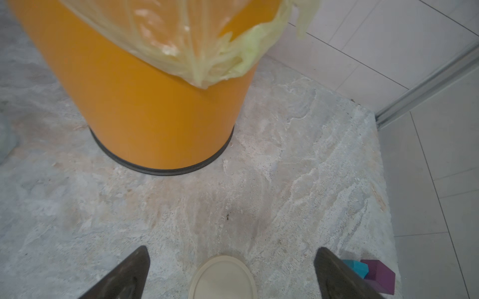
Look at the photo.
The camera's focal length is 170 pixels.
The Euclidean distance from the gripper fingertips to the round cream lid is one hundred forty-one millimetres.
Measured against the claw, the purple block lies right.
The orange bin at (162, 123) lies roughly one hundred twenty-one millimetres from the fingertips.
Looking down the gripper's axis, the fingertips are behind the purple block by eighty millimetres.
